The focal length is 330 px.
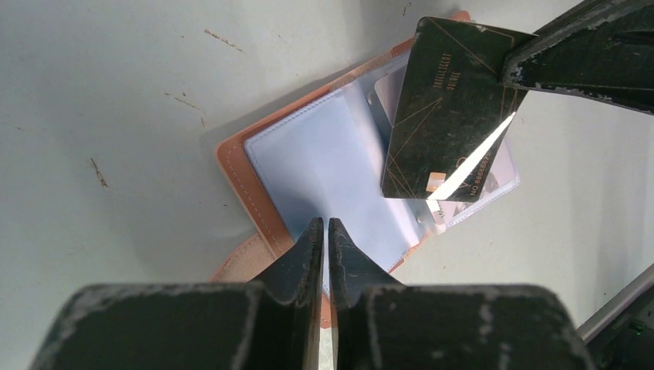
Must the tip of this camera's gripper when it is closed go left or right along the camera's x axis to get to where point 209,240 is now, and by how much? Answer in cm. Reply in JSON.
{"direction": "left", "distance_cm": 4.8}

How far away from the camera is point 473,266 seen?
0.222 meters

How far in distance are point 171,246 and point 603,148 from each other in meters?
0.345

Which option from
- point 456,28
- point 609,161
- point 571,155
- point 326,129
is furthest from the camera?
point 609,161

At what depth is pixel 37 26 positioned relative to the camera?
0.103m

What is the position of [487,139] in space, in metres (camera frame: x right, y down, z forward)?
(0.074, -0.021, 0.153)

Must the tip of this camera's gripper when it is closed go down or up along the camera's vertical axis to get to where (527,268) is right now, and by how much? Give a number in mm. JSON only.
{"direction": "down", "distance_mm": 46}

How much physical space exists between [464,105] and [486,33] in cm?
2.9

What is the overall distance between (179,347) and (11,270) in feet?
0.394

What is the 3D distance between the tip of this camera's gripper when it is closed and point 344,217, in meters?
0.016

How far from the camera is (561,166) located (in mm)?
259

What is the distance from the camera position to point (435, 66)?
0.449 ft

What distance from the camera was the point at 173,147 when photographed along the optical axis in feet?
0.413

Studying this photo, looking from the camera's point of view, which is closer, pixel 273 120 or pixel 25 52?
pixel 25 52

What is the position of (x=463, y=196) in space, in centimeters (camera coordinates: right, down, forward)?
(6.9, 0.6, 17.0)

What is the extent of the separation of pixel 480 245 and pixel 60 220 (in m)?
0.226

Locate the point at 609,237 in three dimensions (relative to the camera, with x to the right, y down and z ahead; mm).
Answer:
(271, 50, 317)

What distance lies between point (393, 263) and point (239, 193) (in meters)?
0.094

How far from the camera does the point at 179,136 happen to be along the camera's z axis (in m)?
0.126

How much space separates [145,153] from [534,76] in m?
0.151

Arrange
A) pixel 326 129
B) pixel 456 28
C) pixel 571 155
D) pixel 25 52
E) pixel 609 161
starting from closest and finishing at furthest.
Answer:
pixel 25 52 → pixel 456 28 → pixel 326 129 → pixel 571 155 → pixel 609 161

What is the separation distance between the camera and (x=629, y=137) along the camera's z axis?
30.9 centimetres

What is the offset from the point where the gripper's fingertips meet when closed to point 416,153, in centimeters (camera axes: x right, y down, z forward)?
(4.3, -3.3, 0.8)

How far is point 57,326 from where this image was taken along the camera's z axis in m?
0.031

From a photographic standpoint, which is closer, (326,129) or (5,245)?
(5,245)

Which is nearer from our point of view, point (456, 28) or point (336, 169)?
point (456, 28)

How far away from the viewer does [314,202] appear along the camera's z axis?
6.01 inches
